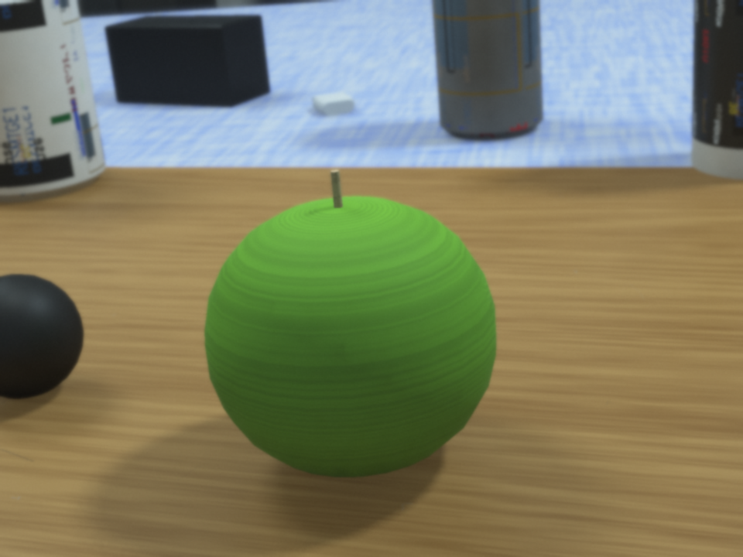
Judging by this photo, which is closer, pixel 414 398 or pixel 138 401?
pixel 414 398

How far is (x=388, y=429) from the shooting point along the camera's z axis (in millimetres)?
290

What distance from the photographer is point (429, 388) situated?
0.29m

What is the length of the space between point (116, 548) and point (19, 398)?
0.10 meters

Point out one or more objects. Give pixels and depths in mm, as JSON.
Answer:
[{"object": "block", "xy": [189, 59], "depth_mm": 838}, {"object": "plug", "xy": [333, 104], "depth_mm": 778}]

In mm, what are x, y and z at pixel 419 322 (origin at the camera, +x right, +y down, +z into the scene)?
(12, 11, 285)

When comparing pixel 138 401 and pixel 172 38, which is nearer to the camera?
pixel 138 401

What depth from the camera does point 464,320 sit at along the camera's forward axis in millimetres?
295

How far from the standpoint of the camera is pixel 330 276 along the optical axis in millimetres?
286

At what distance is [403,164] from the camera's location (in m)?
0.65

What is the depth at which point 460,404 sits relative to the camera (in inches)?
11.77

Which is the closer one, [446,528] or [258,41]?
[446,528]

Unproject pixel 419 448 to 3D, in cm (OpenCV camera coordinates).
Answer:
(1.3, 4.5, 30.0)

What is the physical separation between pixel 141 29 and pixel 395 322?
0.63 metres

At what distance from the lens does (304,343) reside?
0.28 meters

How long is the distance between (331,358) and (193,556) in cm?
6.4

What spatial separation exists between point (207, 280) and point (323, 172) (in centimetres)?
16.6

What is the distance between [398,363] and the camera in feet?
0.93
